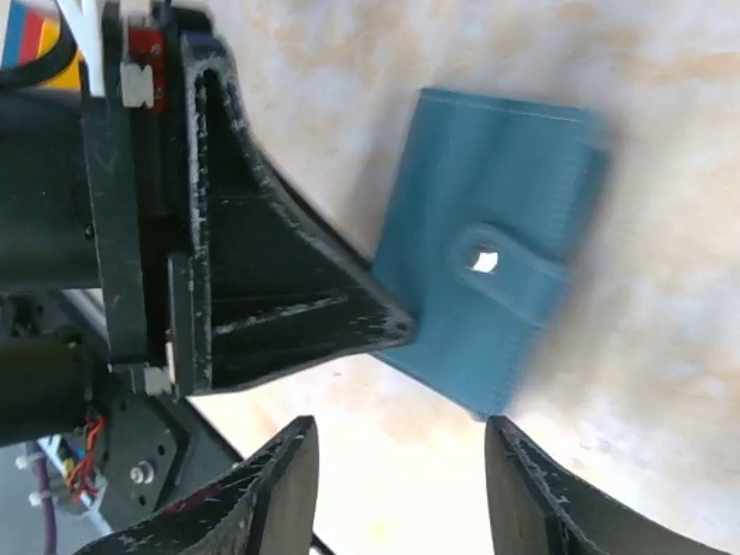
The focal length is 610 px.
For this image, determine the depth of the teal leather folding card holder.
About 200 mm.
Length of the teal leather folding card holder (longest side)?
About 103 mm.
